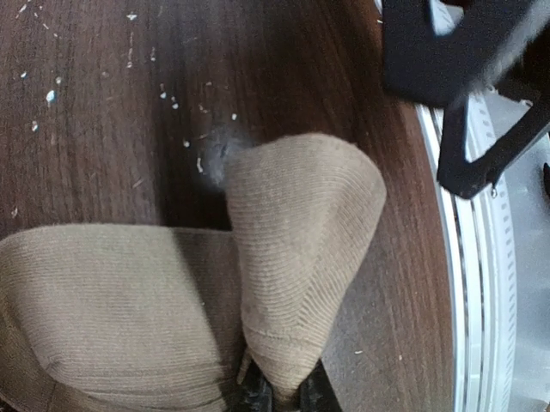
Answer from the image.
my fingertips and the tan sock at pixel 306,195: how far apart? [cm] 6.4
